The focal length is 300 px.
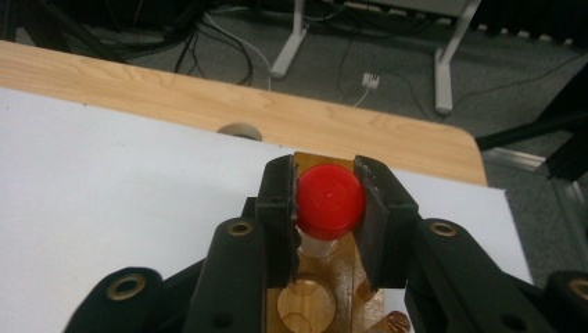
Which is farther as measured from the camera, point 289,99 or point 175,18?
point 175,18

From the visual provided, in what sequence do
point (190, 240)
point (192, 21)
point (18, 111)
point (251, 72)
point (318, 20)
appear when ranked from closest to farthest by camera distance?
point (190, 240) < point (18, 111) < point (251, 72) < point (192, 21) < point (318, 20)

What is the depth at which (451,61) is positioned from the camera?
1.57 m

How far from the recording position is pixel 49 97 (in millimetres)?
300

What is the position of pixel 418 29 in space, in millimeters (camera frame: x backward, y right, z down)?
(-1745, 726, -793)

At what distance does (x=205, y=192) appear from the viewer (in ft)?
0.80

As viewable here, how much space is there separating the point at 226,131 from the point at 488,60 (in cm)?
177.9

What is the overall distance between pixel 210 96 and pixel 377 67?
1327 millimetres

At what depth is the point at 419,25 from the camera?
176.7cm

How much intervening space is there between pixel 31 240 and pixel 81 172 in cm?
6.1

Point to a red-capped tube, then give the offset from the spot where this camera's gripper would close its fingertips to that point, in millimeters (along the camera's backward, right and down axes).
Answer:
(330, 201), offset (35, 1, 3)

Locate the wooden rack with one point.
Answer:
(326, 292)

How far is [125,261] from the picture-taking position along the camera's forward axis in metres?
0.20

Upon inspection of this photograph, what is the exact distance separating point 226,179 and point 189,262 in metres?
0.07

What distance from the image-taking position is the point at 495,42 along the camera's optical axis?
1723 mm

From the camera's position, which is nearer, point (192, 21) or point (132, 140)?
point (132, 140)

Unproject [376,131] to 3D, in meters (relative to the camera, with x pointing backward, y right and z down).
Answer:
(-0.326, 0.090, -0.038)

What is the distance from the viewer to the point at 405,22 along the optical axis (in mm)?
1796

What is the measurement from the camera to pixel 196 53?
4.874ft
